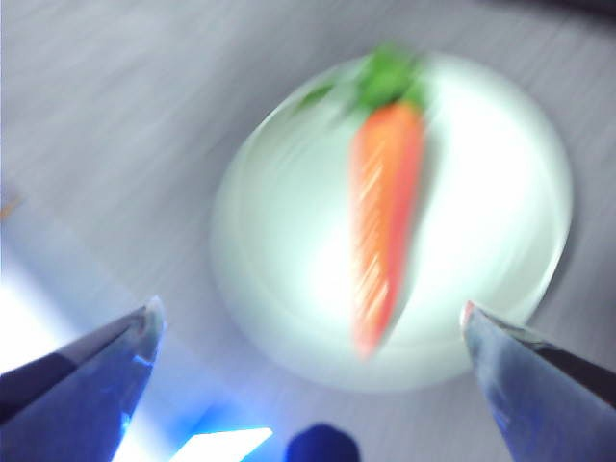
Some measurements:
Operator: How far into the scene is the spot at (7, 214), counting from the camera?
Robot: approx. 37.4 cm
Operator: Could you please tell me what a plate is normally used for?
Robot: A plate is normally used for holding or serving food.
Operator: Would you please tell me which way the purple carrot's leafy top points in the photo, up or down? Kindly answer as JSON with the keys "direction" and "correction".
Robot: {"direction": "up", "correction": "The carrot is orange, not purple."}
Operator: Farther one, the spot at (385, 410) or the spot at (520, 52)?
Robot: the spot at (520, 52)
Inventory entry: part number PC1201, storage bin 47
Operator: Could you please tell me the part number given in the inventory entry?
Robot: The part number in the entry is PC1201.
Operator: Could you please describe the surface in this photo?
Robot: It is a grey surface that looks blurry in the photo.
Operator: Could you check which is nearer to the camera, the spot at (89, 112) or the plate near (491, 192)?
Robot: the plate near (491, 192)
